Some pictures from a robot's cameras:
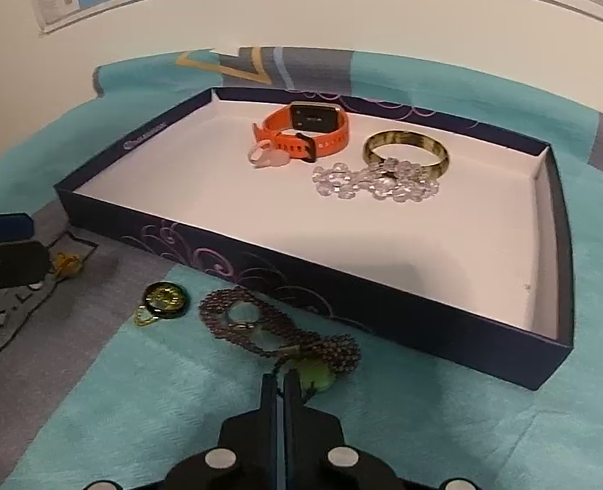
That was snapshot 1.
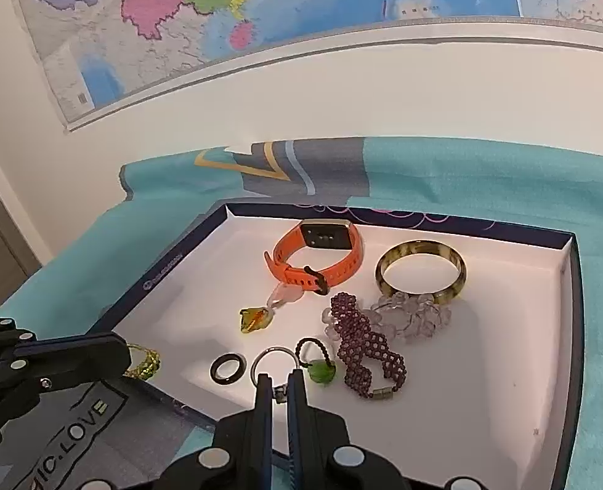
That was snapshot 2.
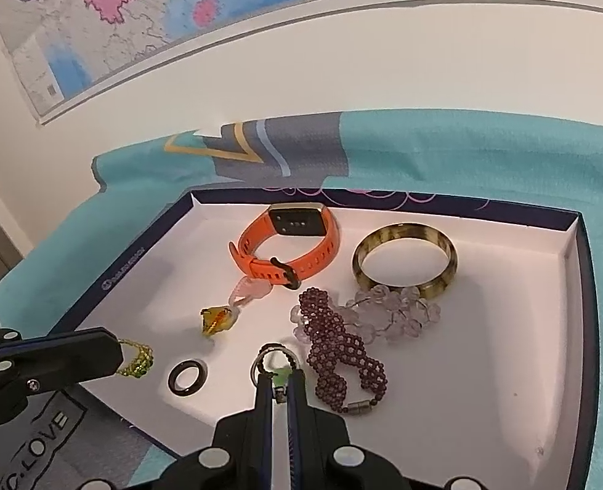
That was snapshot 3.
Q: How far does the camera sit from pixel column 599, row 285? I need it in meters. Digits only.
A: 0.164
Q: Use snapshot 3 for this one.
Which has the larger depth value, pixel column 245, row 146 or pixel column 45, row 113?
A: pixel column 45, row 113
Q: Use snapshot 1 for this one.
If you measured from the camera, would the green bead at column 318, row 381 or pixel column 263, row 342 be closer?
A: green bead at column 318, row 381
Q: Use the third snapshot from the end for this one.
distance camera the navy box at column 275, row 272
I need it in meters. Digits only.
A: 0.157
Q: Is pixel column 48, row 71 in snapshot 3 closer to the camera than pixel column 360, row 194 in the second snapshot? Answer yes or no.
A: No.
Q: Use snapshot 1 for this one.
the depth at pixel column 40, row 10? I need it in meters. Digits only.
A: 0.506
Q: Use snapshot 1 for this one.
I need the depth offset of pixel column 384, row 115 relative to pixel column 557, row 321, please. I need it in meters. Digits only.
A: 0.152
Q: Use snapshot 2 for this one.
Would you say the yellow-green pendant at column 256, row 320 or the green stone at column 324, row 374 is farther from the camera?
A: yellow-green pendant
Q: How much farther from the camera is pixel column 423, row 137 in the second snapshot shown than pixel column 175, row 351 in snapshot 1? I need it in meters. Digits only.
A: 0.184
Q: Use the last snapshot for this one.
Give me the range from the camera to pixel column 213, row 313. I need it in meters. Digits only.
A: 0.216
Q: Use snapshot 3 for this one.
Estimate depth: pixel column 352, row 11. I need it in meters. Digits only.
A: 0.269
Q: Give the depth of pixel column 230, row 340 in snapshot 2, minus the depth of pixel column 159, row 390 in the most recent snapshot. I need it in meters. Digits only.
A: 0.052
